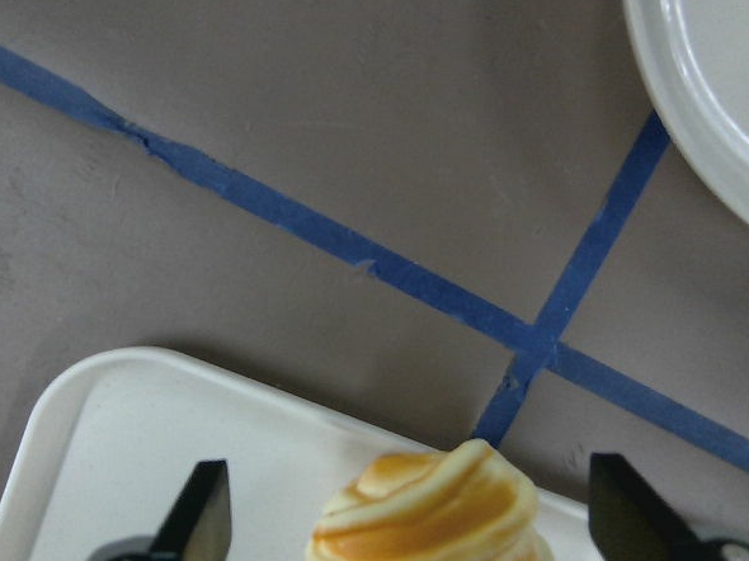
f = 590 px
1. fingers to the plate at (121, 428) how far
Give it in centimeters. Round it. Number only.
9
